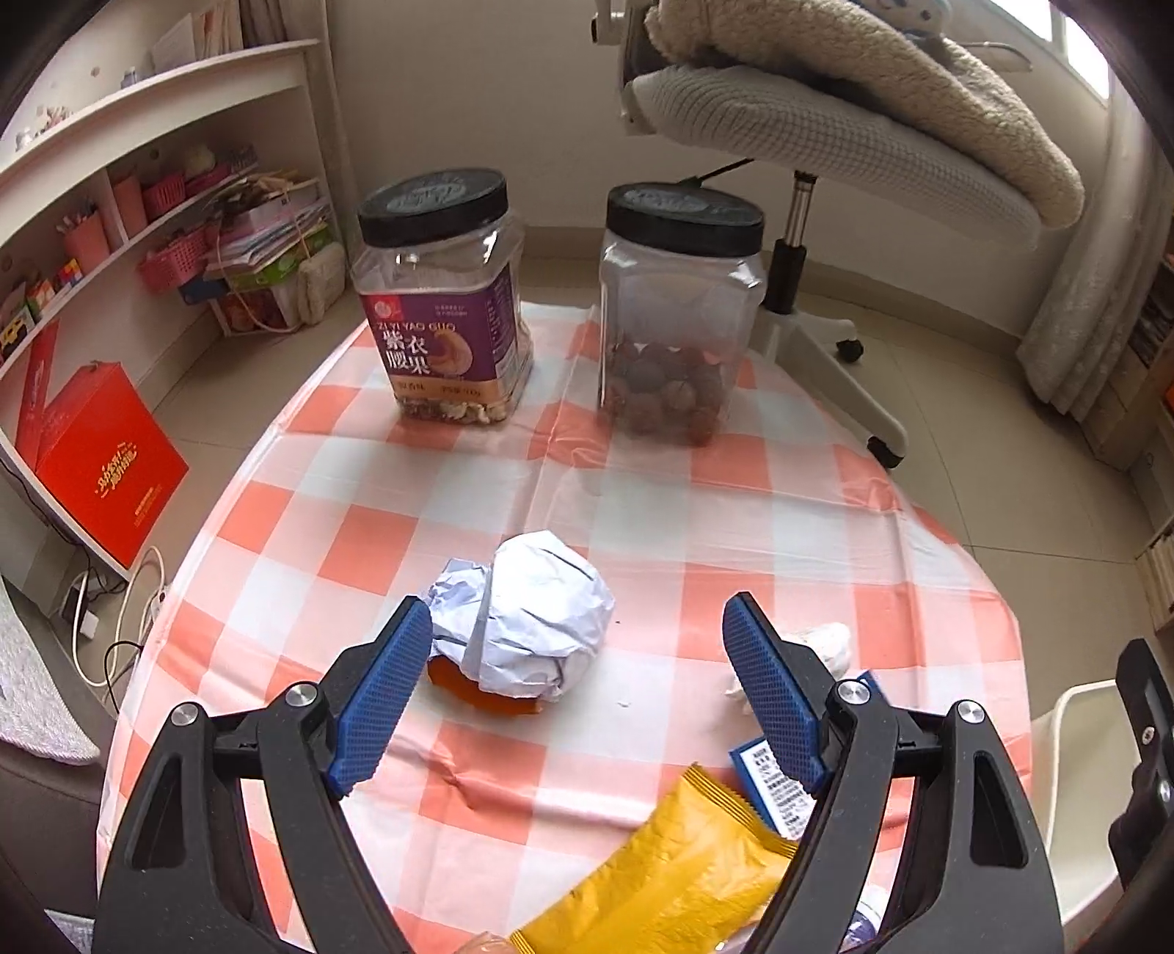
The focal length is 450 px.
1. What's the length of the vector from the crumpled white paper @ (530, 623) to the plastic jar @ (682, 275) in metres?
0.188 metres
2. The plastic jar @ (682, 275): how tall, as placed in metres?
0.155 metres
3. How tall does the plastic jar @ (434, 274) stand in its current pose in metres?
0.164 metres
